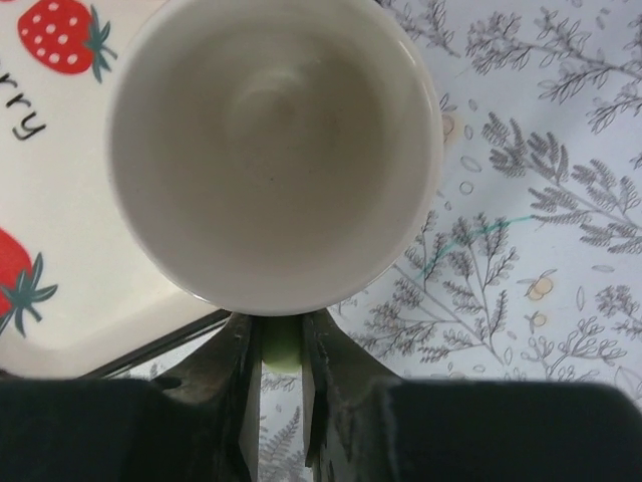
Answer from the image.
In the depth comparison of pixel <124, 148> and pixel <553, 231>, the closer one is pixel <124, 148>.
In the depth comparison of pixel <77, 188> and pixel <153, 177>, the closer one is pixel <153, 177>.
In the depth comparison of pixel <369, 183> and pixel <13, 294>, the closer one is pixel <369, 183>.
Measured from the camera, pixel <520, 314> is 240 mm away.
